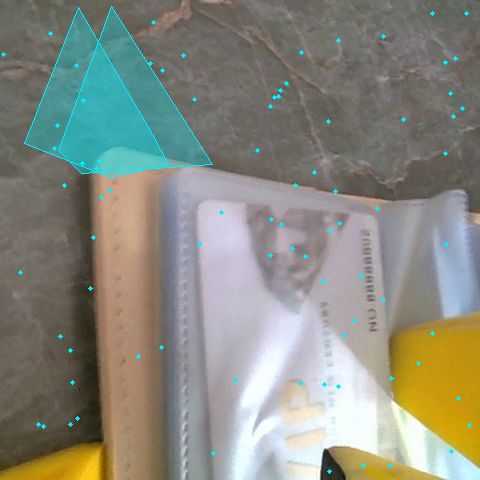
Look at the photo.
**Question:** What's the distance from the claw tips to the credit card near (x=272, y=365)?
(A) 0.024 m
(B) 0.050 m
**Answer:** A

